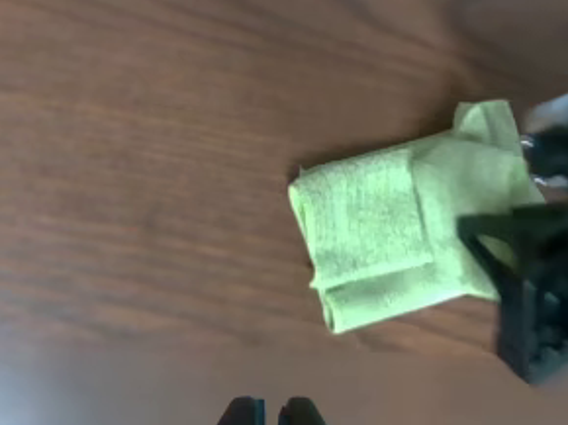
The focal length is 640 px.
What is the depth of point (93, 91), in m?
0.396
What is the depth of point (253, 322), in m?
0.412
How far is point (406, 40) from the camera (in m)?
0.455
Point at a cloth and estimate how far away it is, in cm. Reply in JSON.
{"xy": [382, 202], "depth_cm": 42.0}
